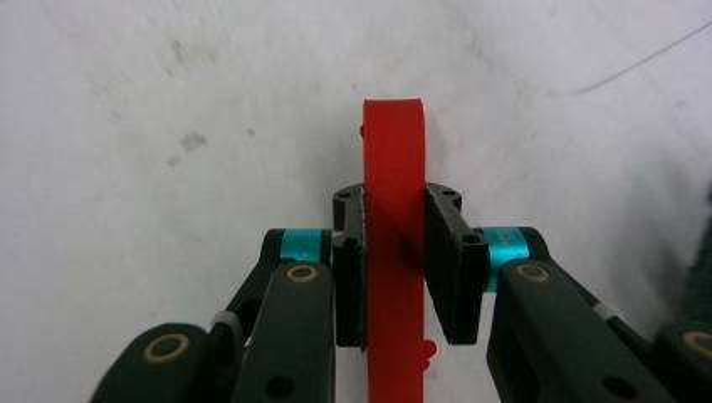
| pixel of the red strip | (390, 141) |
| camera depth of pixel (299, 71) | 12.5 centimeters |
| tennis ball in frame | no |
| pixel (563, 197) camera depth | 11.5 centimeters |
